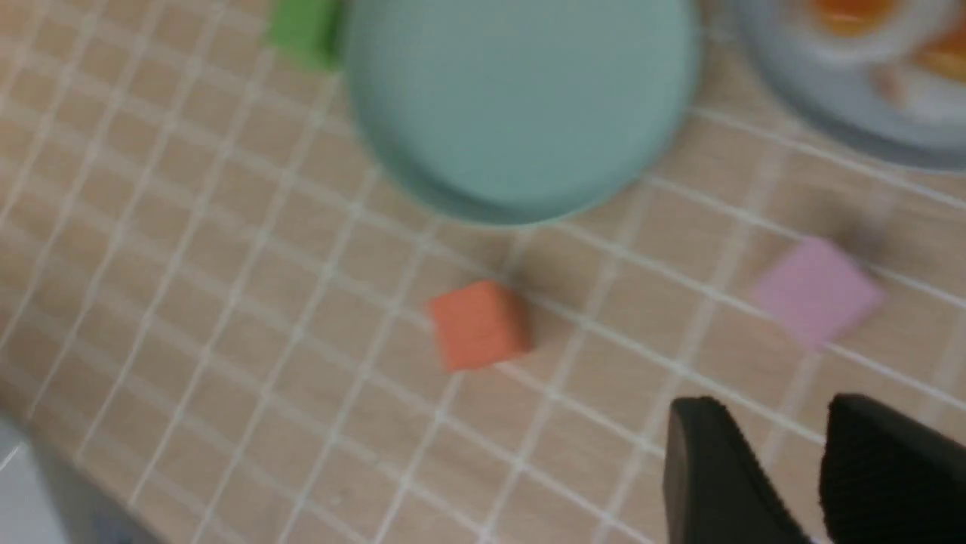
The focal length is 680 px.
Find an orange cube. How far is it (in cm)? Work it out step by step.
Position in the image: (478, 312)
Opposite edges: (436, 337), (525, 311)
Span in the image = sqrt((525 - 436)^2 + (337 - 311)^2) = 93 px
Real span ≈ 4.8 cm
Distance = focal length * real span / span in the image = 680 * 4.8 / 93 = 35.1 cm
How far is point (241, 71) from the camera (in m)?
0.423
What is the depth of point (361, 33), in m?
0.381
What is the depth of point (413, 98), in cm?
38.3
